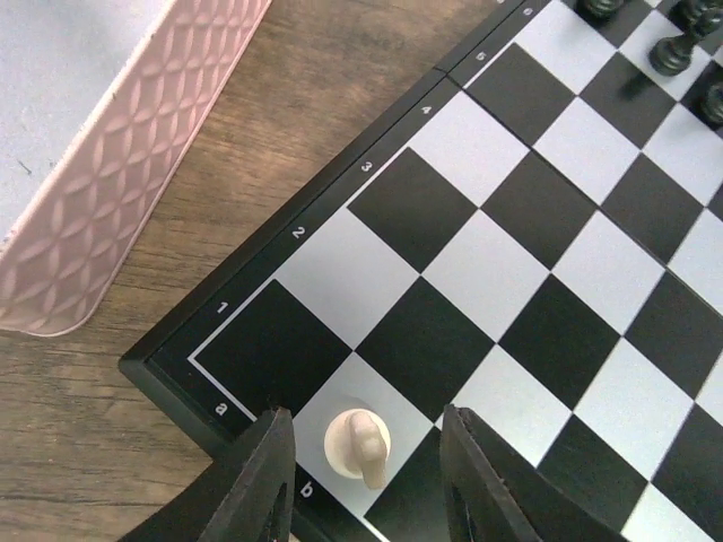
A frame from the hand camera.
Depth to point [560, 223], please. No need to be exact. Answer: 15 cm
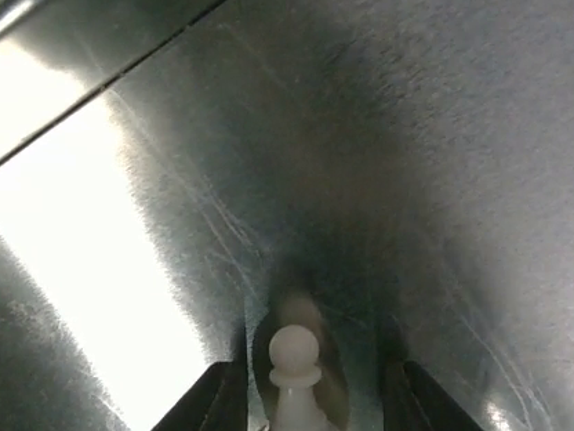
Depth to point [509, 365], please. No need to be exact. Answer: 10 cm
